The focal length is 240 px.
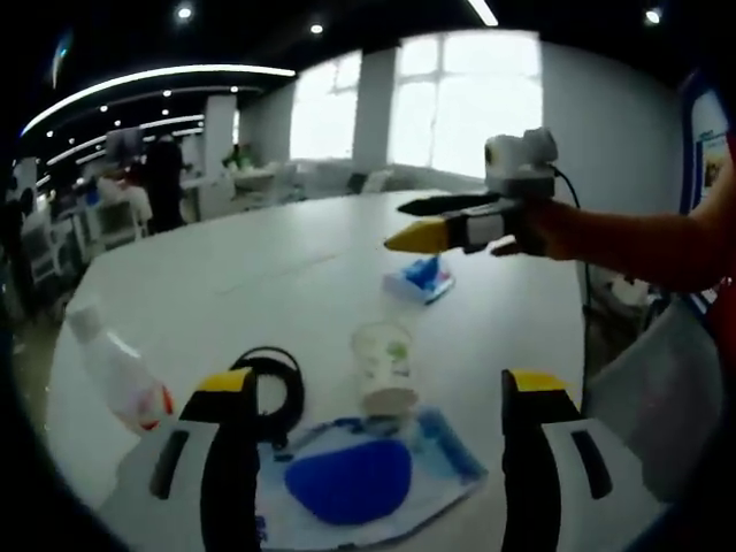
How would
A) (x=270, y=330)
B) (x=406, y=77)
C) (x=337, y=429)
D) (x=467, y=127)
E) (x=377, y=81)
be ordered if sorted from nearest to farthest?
(x=337, y=429) < (x=270, y=330) < (x=467, y=127) < (x=406, y=77) < (x=377, y=81)

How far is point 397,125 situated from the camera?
259.0 centimetres

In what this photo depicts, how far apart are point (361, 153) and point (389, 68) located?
50.14 inches

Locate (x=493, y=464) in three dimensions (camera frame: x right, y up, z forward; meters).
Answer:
(0.114, -0.190, 0.162)

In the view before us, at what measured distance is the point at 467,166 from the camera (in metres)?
2.234

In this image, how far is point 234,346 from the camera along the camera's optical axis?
10.96 inches

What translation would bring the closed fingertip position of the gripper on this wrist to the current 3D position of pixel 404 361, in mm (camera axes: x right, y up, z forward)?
(28, -36, 96)

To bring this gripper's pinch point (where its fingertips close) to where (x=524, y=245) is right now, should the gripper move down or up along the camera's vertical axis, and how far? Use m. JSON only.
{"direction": "up", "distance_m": 0.078}

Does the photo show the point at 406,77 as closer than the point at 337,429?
No

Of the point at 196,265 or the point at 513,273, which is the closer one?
the point at 196,265

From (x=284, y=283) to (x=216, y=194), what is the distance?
110.37 inches

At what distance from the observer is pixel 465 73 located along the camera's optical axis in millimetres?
1841

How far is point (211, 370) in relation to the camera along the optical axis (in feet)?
0.763

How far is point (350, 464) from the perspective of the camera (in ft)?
0.527

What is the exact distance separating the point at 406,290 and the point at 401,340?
0.200 m

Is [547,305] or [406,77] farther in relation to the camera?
[406,77]

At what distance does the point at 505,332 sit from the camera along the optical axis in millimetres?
355

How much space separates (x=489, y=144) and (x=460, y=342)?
0.875 feet

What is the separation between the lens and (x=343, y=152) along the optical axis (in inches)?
129.24

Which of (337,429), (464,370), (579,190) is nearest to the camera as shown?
(337,429)

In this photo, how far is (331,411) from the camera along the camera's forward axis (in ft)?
0.720

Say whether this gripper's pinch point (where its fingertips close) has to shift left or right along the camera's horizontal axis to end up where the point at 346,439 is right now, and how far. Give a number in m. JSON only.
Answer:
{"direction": "left", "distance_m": 0.027}

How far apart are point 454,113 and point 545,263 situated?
86.89 inches

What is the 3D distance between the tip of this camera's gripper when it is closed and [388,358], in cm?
10.1

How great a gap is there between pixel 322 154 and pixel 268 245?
3.497 m

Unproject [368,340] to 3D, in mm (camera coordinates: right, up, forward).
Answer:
(-9, -71, 239)

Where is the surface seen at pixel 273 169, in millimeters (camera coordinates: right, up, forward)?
(-1275, 1225, 2600)
